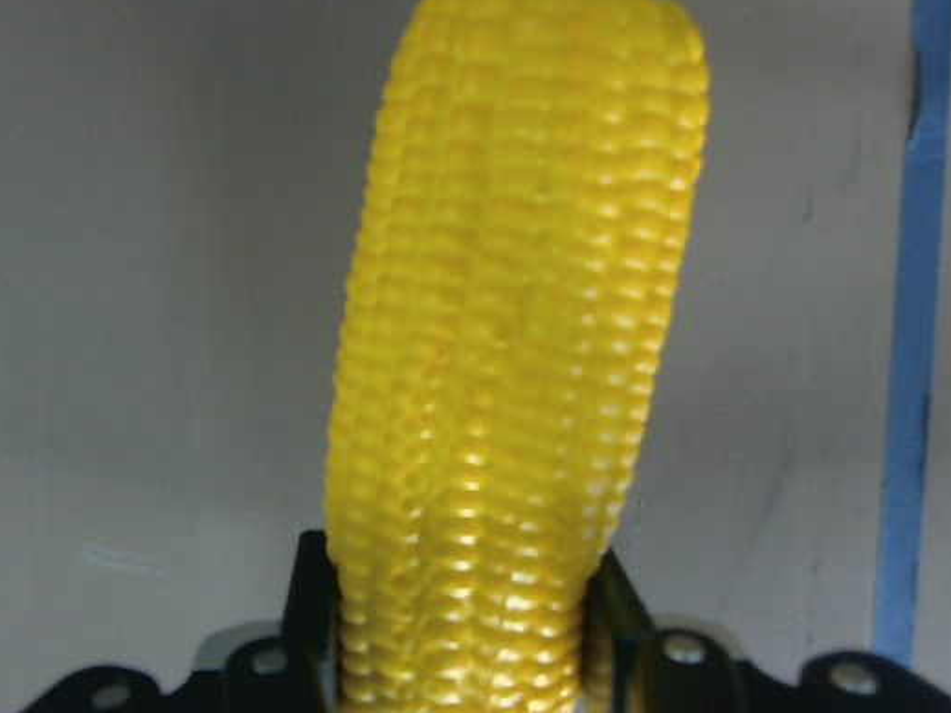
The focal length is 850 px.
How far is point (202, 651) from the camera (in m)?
0.19
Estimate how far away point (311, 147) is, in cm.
18.6
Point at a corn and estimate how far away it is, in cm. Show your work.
Location: (533, 169)
Endpoints: (345, 316), (654, 372)
Apparent size = sqrt((654 - 345)^2 + (372 - 316)^2) = 314 px
Real size ≈ 4.9 cm
Depth = focal length * real size / apparent size = 850 * 4.9 / 314 = 13.3 cm
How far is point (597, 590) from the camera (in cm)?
13.3
